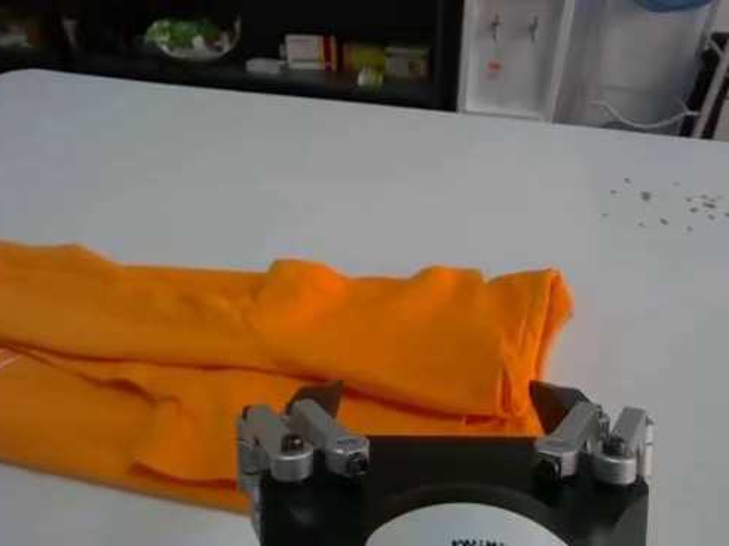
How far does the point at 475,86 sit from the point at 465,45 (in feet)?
0.42

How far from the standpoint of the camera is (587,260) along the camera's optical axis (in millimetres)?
359

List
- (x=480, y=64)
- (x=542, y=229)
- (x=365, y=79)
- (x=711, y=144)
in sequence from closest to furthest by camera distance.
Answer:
(x=542, y=229), (x=711, y=144), (x=480, y=64), (x=365, y=79)

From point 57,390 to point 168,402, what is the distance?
71 mm

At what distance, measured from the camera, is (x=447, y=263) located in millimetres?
365

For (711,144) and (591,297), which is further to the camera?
(711,144)

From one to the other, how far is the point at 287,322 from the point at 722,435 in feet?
0.84

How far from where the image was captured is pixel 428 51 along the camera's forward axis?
168.9 cm

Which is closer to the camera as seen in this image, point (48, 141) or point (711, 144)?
point (711, 144)

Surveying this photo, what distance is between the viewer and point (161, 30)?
5.887ft

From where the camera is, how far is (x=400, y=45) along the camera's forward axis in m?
1.73

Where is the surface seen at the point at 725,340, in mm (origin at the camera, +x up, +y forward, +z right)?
(-43, 289, 232)

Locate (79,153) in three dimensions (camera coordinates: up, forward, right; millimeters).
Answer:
(126, 544, -299)

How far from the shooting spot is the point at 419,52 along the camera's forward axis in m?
1.69

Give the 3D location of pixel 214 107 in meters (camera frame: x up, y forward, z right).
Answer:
(0.208, 0.632, -0.186)

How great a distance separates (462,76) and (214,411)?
1393mm

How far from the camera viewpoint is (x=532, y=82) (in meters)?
1.41

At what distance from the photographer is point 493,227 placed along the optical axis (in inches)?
15.73

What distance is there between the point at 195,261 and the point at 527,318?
24.9cm

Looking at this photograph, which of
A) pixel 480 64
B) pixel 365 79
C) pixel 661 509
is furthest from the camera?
pixel 365 79

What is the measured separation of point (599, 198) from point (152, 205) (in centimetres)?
40.4

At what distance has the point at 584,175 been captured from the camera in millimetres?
459

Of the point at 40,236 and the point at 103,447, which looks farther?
the point at 40,236
